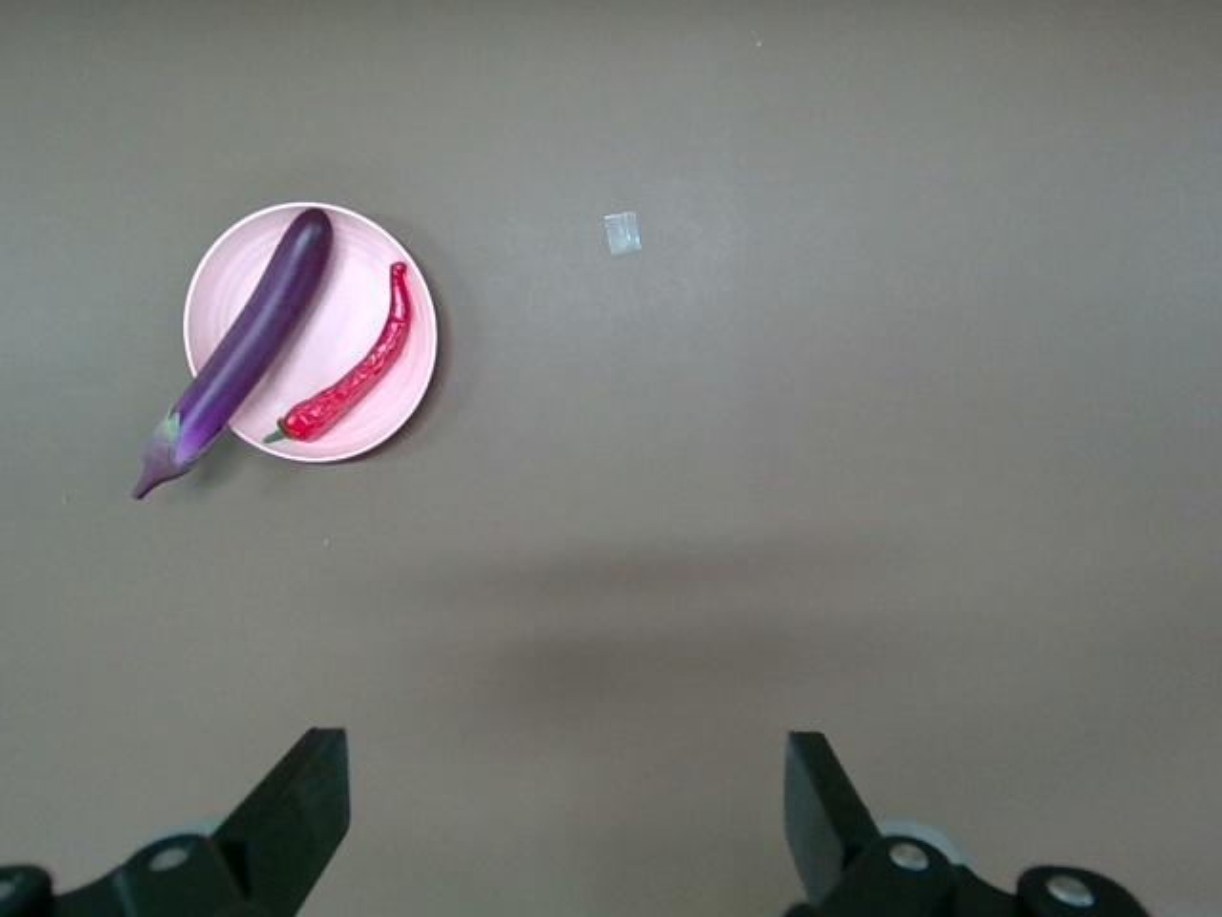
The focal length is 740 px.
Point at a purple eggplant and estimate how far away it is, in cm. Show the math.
Pixel: (291, 281)
Edge pixels: (153, 488), (330, 220)
Apparent span = sqrt((330 - 153)**2 + (488 - 220)**2) = 321 px
Actual span ~ 24.0 cm
Depth = focal length * actual span / apparent span = 740 * 24.0 / 321 = 55.3 cm
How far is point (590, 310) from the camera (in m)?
0.587
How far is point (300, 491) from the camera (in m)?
0.611
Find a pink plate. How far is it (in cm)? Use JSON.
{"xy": [346, 319], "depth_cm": 58.8}
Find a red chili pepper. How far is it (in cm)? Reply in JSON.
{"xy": [312, 415], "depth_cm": 58.0}
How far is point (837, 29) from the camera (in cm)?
55.7
